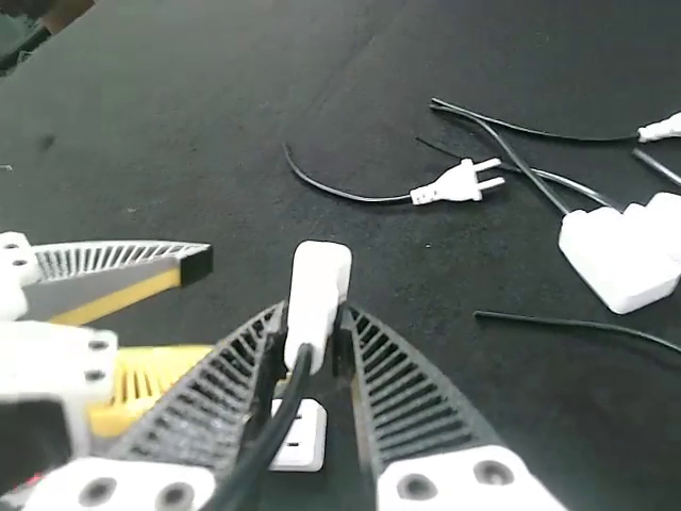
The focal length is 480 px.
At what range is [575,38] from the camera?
0.333 m

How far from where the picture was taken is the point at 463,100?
0.330 m

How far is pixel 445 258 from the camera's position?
10.59 inches

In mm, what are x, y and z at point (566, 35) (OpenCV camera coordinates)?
(161, -148, 337)

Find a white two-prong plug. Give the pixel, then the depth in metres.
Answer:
(317, 279), 0.128 metres

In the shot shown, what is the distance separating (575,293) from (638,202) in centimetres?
6.5

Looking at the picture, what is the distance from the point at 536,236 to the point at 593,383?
0.264 ft

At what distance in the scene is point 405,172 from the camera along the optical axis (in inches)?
12.18

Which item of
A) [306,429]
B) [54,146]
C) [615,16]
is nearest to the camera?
[306,429]

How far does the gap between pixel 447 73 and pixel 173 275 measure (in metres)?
0.254

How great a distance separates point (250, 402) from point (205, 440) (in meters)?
0.012

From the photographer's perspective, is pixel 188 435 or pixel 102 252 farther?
pixel 102 252

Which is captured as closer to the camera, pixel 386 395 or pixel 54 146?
pixel 386 395

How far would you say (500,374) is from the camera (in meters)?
0.228

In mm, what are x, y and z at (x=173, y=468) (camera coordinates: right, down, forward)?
(-25, 34, 76)

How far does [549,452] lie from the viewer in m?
0.206

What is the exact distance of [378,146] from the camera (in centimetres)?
32.9

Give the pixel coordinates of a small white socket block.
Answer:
[295,434]

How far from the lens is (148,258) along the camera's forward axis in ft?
0.593
